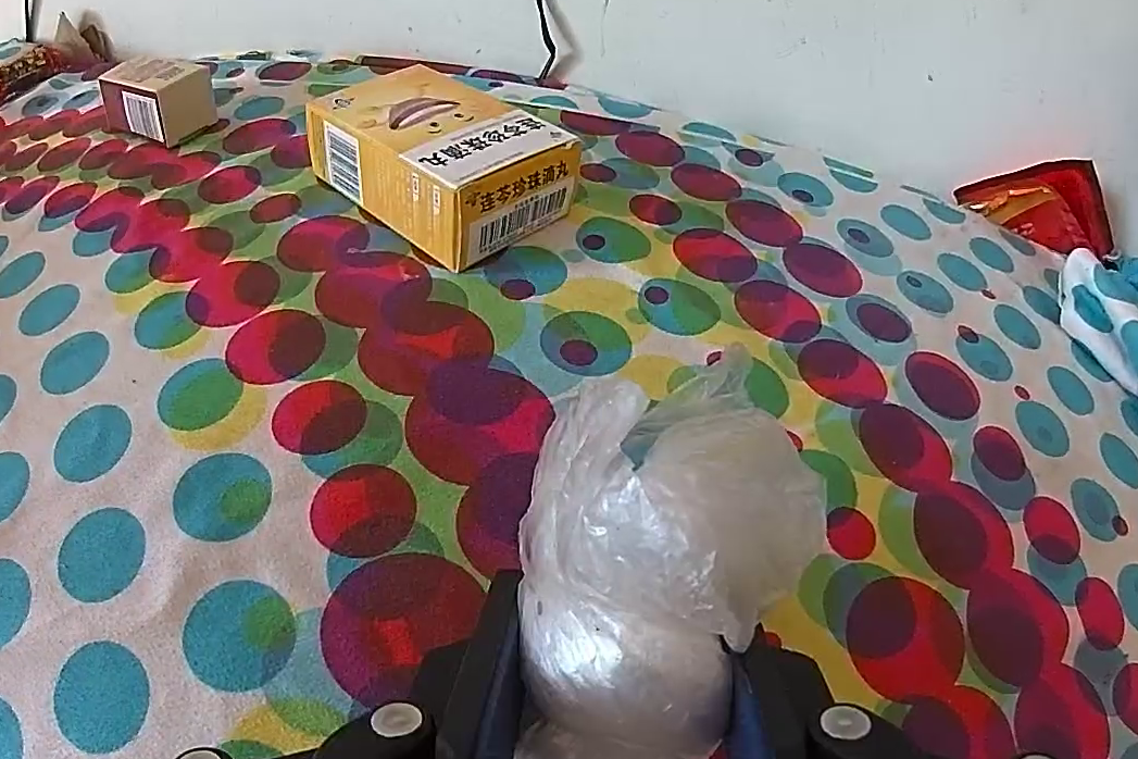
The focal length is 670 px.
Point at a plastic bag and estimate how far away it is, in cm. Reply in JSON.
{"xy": [653, 613], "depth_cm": 9.6}
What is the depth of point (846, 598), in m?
0.141
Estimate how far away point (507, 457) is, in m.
0.152
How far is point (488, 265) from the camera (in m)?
0.194
